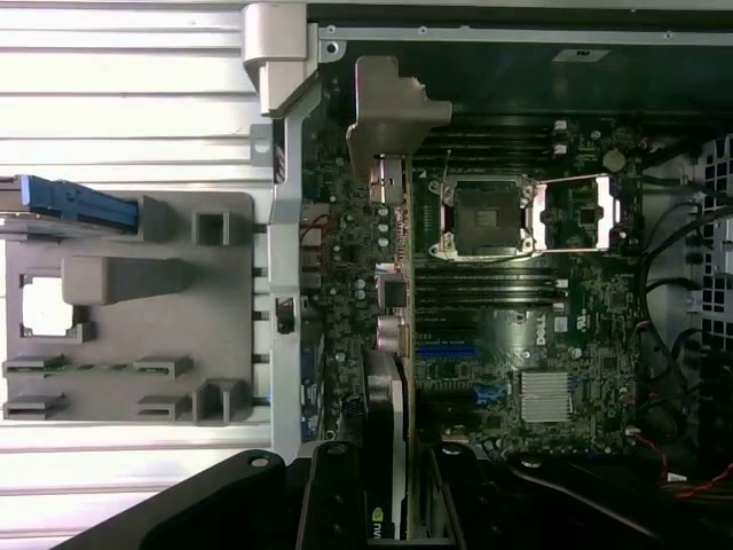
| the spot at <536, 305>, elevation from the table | 0.019 m |
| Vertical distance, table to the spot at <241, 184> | 0.000 m |
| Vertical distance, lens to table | 0.412 m |
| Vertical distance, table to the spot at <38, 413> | 0.030 m |
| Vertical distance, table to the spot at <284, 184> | 0.152 m |
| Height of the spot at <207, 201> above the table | 0.000 m |
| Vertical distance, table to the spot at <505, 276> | 0.017 m |
